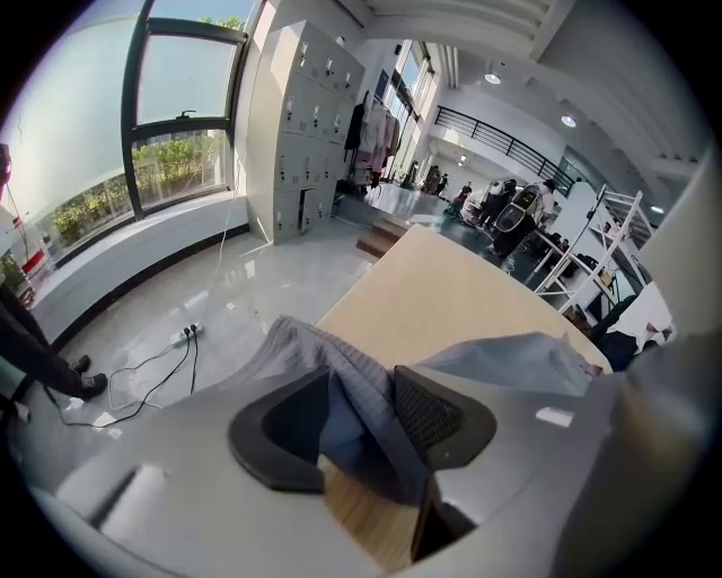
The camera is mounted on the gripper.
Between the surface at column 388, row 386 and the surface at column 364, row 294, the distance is 0.11 metres.
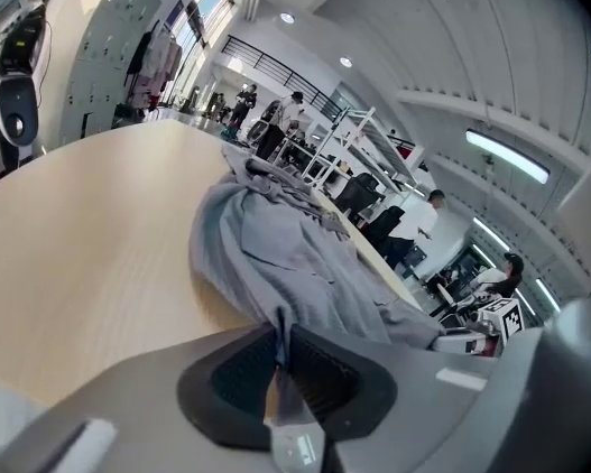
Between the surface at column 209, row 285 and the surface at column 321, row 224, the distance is 0.38 metres.
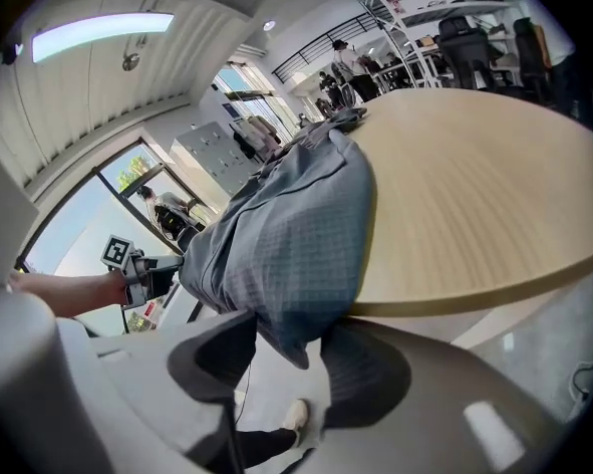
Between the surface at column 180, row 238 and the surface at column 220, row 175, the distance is 1.95 metres.
